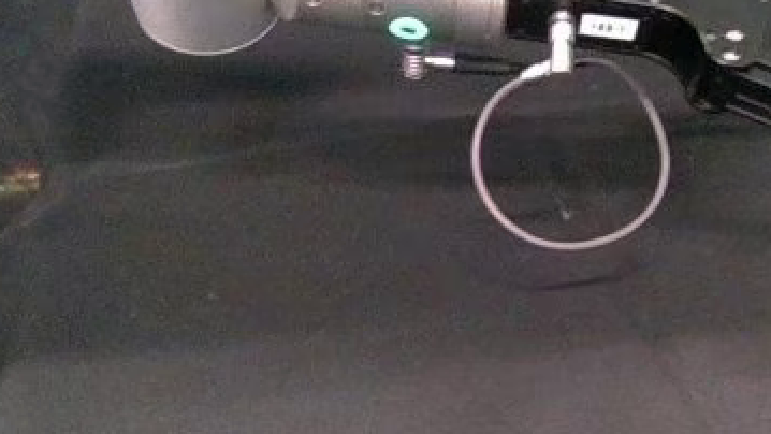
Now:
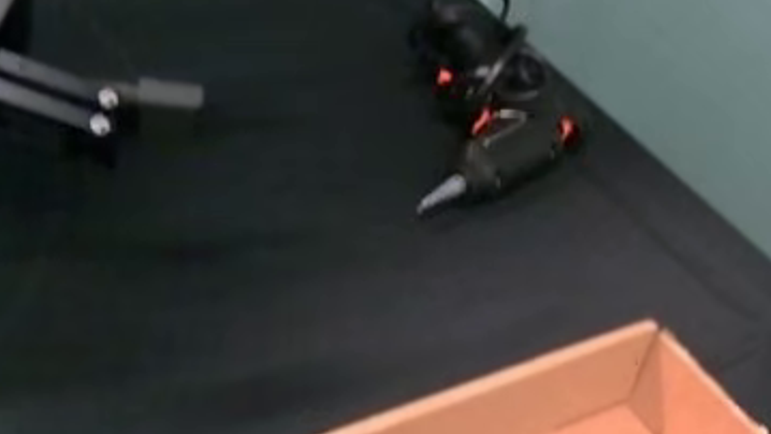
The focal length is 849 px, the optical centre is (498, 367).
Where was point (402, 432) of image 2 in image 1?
out of view
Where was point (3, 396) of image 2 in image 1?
[680, 331]
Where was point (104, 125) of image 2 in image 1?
out of view
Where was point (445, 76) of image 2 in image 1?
out of view
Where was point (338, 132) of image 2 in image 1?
out of view
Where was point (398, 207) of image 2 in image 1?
out of view
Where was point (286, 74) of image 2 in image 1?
out of view
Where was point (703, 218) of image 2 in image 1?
out of view
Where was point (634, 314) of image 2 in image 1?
out of view
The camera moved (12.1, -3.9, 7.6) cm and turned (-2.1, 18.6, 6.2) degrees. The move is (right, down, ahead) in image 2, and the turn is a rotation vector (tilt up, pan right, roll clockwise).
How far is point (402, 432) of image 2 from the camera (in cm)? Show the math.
In image 1: out of view, so can't triangulate
Depth ≈ 25.8 cm
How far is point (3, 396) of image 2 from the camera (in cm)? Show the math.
In image 1: (680, 331)
Lens distortion: small
Corrected for the turn = (680, 331) rotated by (2.1, -18.6, -6.2) degrees = (395, 296)
Shift in x = 395 − 3 = 392 px
Pixels from centre = 395 − 498 = -103 px
Depth = (focal length × move right − pixels from centre × move ahead) / shift = (849 × 12.1 − (-103) × 7.6) / 392 = (10272.9 − (-782.8)) / 392 = 11055.7 / 392 = 28.2 cm
